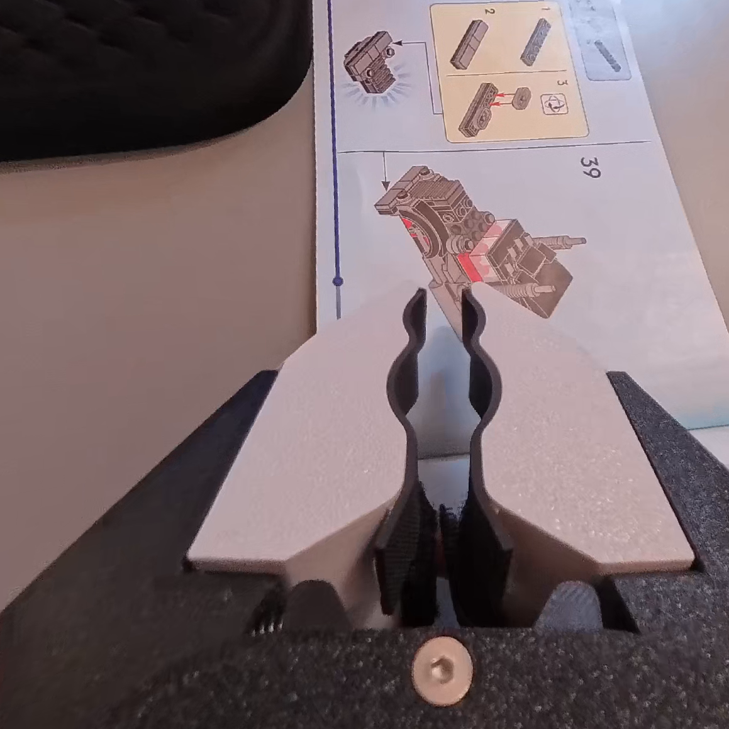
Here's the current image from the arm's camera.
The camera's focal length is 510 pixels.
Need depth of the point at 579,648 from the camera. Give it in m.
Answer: 0.052 metres
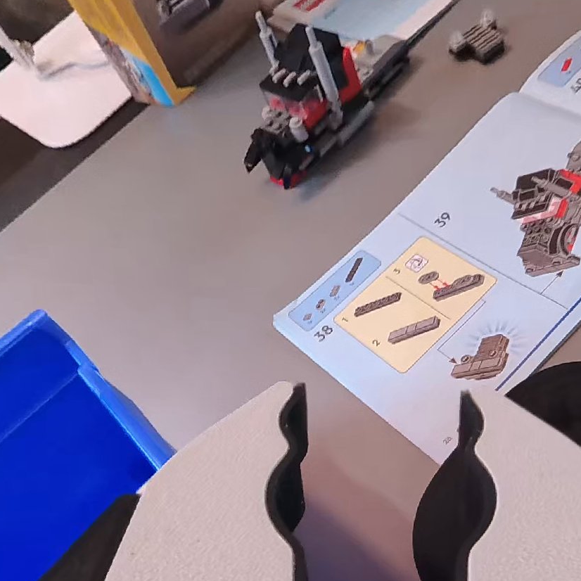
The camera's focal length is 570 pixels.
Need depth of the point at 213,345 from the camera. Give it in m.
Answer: 0.321 metres
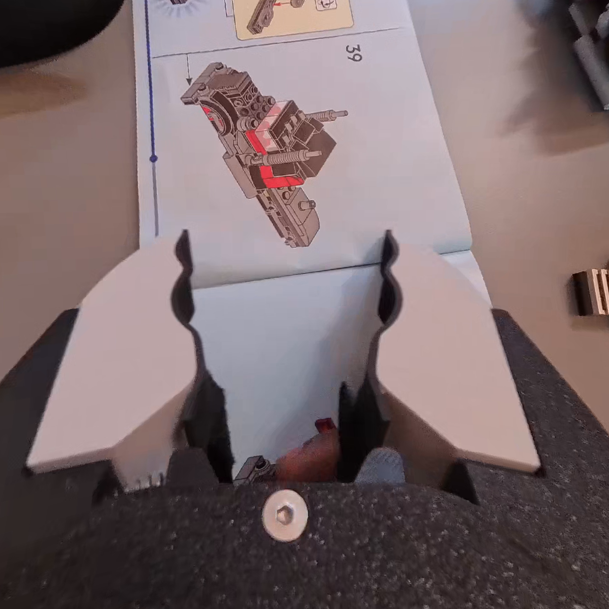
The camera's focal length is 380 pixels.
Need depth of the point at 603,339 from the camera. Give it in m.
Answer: 0.146 metres
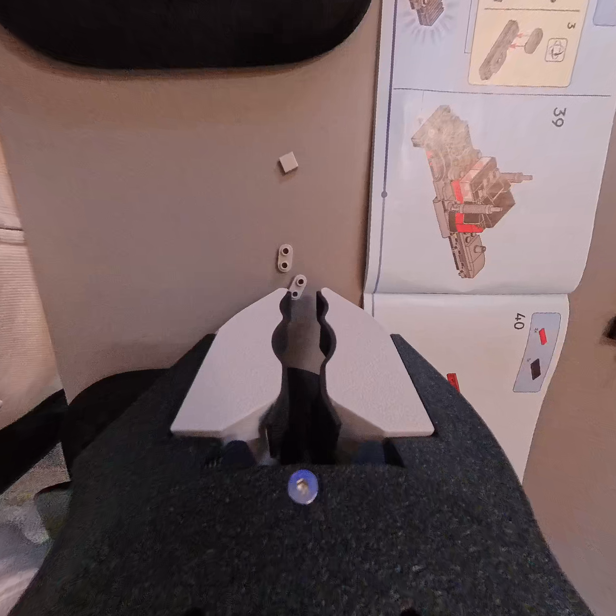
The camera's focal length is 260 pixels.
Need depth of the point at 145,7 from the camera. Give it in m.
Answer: 0.107 metres
